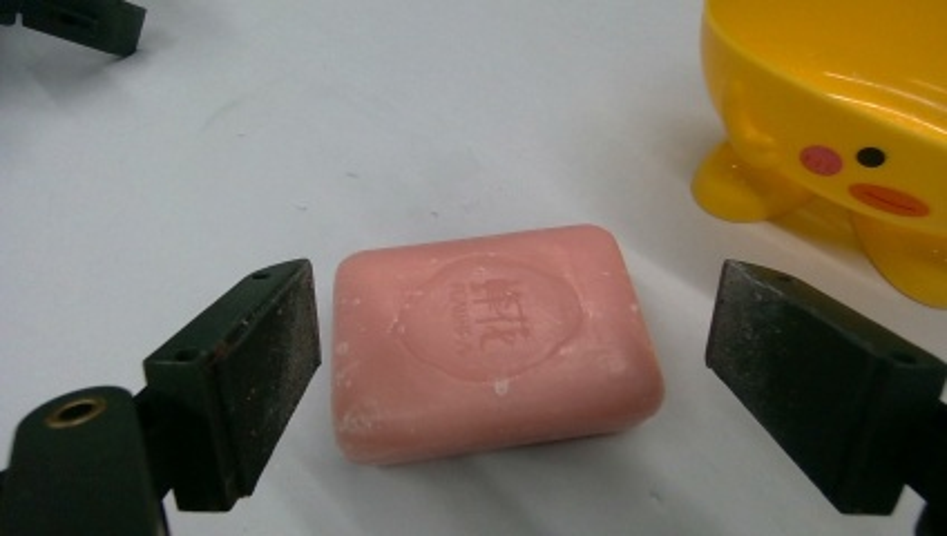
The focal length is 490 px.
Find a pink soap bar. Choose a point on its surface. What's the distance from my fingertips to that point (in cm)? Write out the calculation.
Where the fingertips would meet: at (511, 296), depth ≈ 11.2 cm
Pink soap bar: at (492, 340), depth ≈ 11.4 cm
Forward = object depth − fingertip depth = 11.4 − 11.2 = 0.2 cm
Right of the fingertips ≈ -0.4 cm
Down from the fingertips ≈ 1.1 cm
Straight-line distance = √(forward² + right² + down²) = √(0.2² + (-0.4)² + 1.1²) = 1.2 cm
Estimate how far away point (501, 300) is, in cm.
11.9
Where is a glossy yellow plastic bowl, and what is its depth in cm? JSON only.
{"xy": [827, 101], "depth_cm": 11.2}
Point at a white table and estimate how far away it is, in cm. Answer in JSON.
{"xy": [280, 146], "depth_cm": 19.1}
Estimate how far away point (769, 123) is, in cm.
12.7
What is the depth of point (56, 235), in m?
0.17
